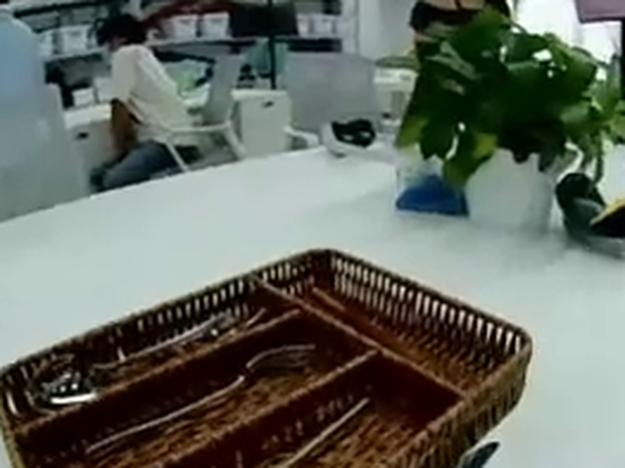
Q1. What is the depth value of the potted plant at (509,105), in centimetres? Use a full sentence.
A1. From where the picture was taken, the potted plant at (509,105) is about 57.8 cm away.

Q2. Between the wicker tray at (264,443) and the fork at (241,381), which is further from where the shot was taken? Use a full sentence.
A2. In terms of distance to the camera, between the fork at (241,381) and the wicker tray at (264,443) the larger belongs to the fork.

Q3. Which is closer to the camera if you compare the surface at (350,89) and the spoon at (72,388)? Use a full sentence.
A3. In this photo, of the surface at (350,89) and the spoon at (72,388), the one closer to the camera is the spoon at (72,388).

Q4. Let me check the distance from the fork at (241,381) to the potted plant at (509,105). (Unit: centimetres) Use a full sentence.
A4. Taking depth into account, the fork at (241,381) and the potted plant at (509,105) are 45.5 cm apart.

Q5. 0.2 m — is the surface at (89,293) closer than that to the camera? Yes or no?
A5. no

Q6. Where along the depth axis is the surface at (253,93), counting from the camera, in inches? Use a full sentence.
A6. Looking through the camera, the surface at (253,93) is about 114.2 in away.

